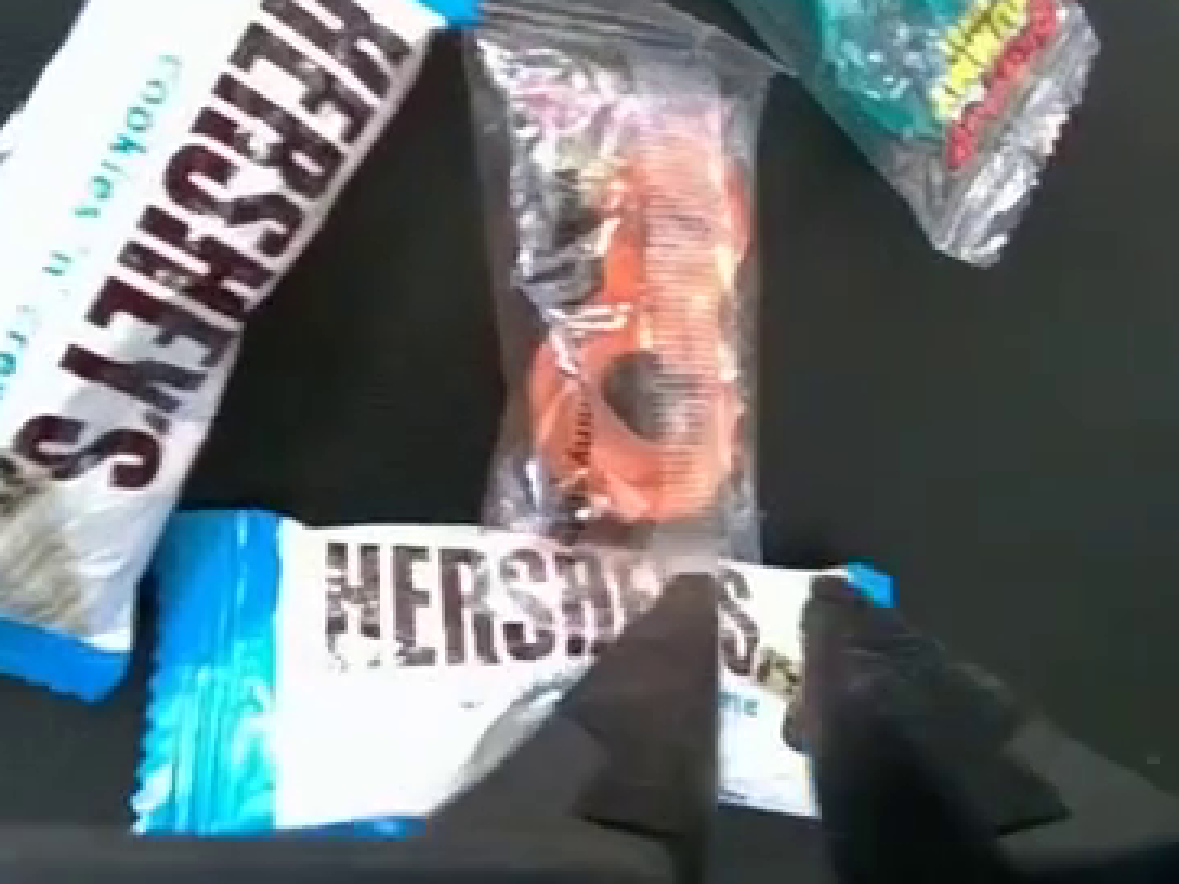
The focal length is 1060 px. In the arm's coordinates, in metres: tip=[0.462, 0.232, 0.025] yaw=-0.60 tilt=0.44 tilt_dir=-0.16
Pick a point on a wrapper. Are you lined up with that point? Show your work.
Wrapper: pixel (553, 619)
Spot straight below the gripper: (657, 557)
Error right in the image ≈ -0.018 m
Error up in the image ≈ -0.002 m
Image right, in the arm's axes = (cos(yaw), sin(yaw)) = (cos(-0.60), sin(-0.60)) = (0.825, -0.565)
Image up, in the arm's axes = (-sin(yaw), cos(yaw)) = (0.565, 0.825)
Move = error right × image right + error up × image up = -0.018 × (0.825, -0.565) + (-0.002) × (0.565, 0.825) = (-0.016, 0.009) m
Goal = tip + move = (0.462, 0.232) + (-0.016, 0.009) = (0.446, 0.241) m
Length of the move = √((-0.016)² + 0.009²) = 0.018 m
Lined up (within 0.02 m)? 0.018 < 0.02, so yes
